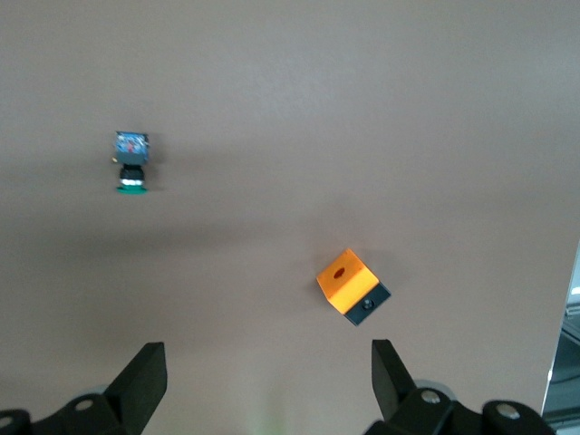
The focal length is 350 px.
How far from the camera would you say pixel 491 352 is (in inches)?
25.95

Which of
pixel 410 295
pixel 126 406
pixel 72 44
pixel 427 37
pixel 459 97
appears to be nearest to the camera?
pixel 126 406

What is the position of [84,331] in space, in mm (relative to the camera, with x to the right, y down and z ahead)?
(-311, 168, 520)

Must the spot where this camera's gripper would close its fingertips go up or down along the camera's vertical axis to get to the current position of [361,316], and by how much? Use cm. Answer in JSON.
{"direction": "down", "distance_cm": 8.1}

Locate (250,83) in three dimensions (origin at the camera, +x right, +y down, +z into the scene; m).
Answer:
(-0.055, -0.178, 0.460)

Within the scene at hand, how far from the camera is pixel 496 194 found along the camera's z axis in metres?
0.564

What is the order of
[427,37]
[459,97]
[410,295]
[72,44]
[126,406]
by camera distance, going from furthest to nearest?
[410,295]
[459,97]
[427,37]
[72,44]
[126,406]

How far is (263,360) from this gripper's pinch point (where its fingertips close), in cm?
45.8

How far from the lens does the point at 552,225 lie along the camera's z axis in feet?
1.964

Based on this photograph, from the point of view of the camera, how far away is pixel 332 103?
0.484m

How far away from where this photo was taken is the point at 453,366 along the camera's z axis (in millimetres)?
655

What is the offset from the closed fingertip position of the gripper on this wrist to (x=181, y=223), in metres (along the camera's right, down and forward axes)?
(-0.146, -0.053, 0.335)

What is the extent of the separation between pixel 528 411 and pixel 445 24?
519mm

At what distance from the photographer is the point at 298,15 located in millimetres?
446

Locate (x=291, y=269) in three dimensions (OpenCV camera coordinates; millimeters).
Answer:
(-1, 79, 546)

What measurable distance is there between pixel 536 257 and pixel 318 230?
0.401 m

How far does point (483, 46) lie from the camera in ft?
1.620

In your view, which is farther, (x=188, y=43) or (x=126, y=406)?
(x=188, y=43)

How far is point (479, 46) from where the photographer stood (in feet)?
1.617

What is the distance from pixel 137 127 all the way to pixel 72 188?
120mm

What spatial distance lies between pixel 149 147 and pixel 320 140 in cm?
23.2

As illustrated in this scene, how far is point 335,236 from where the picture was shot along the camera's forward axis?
0.541 m

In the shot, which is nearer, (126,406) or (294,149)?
(126,406)

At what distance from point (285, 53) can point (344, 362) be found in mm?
503

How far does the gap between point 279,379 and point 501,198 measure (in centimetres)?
47.8

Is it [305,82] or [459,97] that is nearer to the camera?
[305,82]

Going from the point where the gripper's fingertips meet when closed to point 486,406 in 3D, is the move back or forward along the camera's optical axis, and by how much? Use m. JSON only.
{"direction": "back", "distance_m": 0.065}
